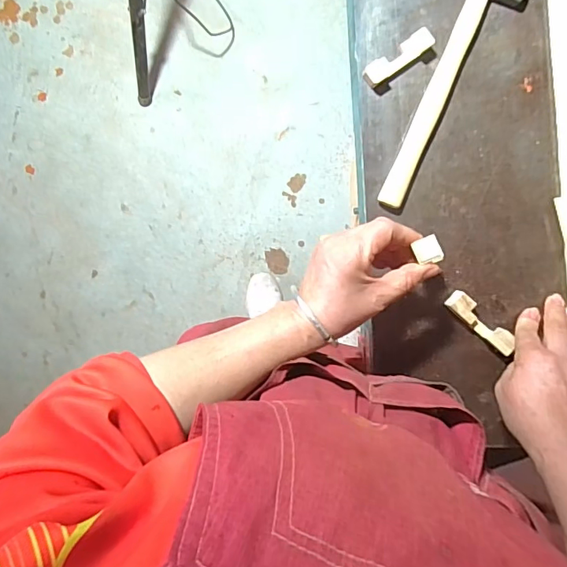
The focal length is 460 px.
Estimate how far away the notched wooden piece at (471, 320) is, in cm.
50.7
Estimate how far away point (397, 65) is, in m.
0.515
